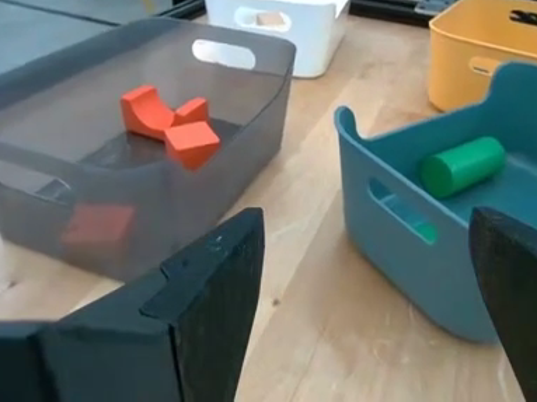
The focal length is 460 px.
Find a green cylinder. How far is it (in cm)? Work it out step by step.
Position in the image: (464, 164)
Edge pixels: (456, 148), (470, 186)
Apparent size = √((470 - 456)² + (186 - 148)²) = 40 px
Real size ≈ 2.8 cm
Distance from the camera = focal length × real size / apparent size = 460 × 2.8 / 40 = 32.2 cm
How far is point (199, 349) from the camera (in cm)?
6.7
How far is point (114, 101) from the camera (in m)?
0.349
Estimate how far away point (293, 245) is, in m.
0.274
